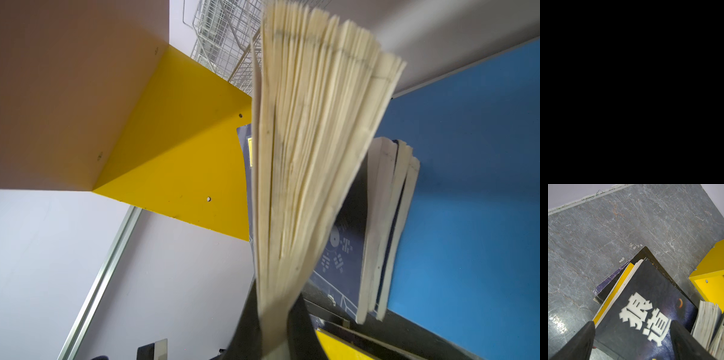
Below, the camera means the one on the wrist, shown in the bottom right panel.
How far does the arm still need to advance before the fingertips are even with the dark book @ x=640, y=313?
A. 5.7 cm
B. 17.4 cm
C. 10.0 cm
A
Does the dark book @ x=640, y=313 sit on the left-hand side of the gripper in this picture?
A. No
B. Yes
A
